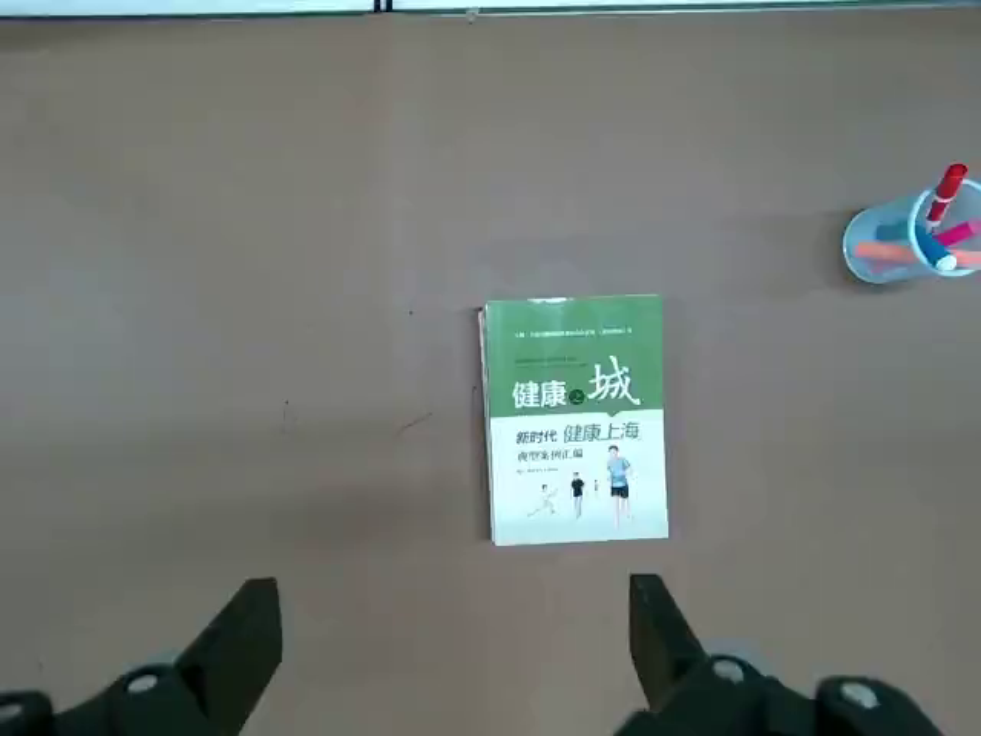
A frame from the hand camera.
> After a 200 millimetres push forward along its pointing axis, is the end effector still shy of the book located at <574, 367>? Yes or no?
Yes
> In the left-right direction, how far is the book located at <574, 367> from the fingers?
3.4 inches right
